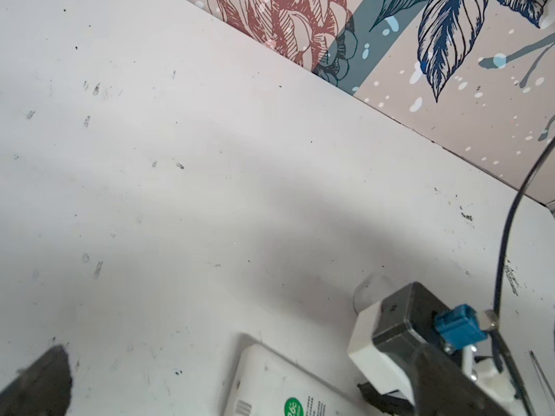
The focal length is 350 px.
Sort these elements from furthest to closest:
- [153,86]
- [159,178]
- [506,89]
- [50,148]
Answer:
1. [506,89]
2. [153,86]
3. [159,178]
4. [50,148]

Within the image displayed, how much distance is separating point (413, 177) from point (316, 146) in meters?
0.188

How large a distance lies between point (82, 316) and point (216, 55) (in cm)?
31.2

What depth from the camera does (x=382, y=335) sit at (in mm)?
186

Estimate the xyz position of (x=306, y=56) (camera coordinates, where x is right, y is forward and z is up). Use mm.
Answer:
(46, 551, 232)

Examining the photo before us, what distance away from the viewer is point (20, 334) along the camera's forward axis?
18.6 cm

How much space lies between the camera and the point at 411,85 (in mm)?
605

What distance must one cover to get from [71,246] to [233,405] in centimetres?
14.1

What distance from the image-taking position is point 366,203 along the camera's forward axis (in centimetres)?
43.7

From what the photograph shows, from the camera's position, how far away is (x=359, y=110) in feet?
1.807

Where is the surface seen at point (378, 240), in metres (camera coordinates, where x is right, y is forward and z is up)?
(0.111, 0.415, -0.031)

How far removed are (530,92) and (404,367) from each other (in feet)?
2.075

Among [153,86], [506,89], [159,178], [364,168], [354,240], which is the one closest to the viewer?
[159,178]

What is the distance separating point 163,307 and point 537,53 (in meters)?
0.657

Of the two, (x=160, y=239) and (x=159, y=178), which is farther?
(x=159, y=178)

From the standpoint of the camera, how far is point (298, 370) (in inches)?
10.51

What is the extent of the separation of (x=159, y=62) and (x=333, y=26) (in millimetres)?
296

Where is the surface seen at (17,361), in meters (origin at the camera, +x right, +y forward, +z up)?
(-0.138, 0.181, -0.075)

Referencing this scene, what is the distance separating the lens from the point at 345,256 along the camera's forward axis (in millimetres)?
371

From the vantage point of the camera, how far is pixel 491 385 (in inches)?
9.17

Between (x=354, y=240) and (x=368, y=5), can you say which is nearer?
(x=354, y=240)

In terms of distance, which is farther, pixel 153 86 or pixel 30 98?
pixel 153 86

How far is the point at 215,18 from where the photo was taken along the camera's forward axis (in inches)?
17.61
